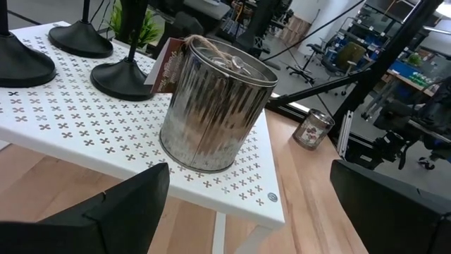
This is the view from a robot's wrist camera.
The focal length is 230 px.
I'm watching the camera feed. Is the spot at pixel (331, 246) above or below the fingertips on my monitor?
Below
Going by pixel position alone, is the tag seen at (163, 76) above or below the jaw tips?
Above
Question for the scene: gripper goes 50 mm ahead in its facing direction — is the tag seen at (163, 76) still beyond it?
Yes
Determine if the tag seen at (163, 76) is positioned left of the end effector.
Yes
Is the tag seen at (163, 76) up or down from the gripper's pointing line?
Up
